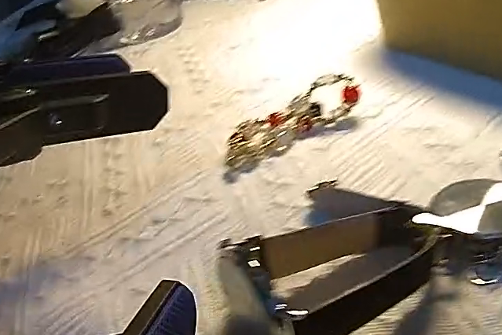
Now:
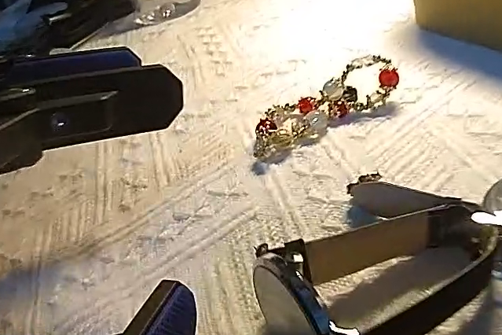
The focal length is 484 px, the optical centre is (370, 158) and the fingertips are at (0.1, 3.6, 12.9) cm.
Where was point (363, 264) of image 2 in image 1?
[319, 260]
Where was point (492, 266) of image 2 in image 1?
[433, 263]
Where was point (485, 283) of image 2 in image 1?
[427, 277]
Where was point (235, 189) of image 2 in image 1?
[208, 195]
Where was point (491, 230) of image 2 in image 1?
[431, 229]
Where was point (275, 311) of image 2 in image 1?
[239, 302]
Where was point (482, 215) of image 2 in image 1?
[425, 216]
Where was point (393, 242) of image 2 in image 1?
[346, 240]
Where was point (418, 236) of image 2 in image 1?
[367, 235]
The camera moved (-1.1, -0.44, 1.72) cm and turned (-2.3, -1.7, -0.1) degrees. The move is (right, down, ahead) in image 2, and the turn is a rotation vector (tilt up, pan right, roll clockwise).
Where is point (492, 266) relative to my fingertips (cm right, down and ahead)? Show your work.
Same point in image 1: (433, 263)
Lens distortion: too large to triangulate
Depth ~ 13.4 cm
Right of the camera ~ 3.5 cm
Down from the camera ~ 3.1 cm
Offset = (right, down, depth) - fingertips = (3.5, 3.1, 13.4) - (0.1, 3.6, 12.9) = (3.4, -0.5, 0.5) cm
Between the fingers? maybe
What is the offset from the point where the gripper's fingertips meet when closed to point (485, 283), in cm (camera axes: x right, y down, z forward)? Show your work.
Same point in image 1: (427, 277)
Lens distortion: too large to triangulate
Depth ~ 13.3 cm
Right of the camera ~ 3.3 cm
Down from the camera ~ 3.6 cm
Offset = (right, down, depth) - fingertips = (3.3, 3.6, 13.3) - (0.1, 3.6, 12.9) = (3.2, 0.0, 0.4) cm
Between the fingers? maybe
